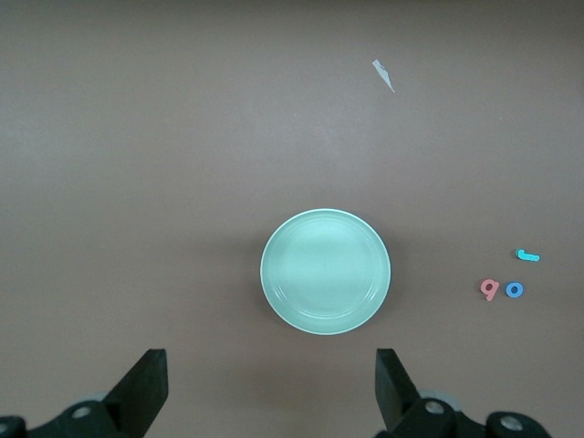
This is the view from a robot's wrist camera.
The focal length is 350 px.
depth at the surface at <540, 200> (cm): 52.7
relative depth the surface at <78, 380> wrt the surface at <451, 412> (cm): 51.7
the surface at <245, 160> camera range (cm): 55.0
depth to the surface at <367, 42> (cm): 51.5
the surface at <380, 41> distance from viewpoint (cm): 51.4
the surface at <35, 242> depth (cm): 59.3
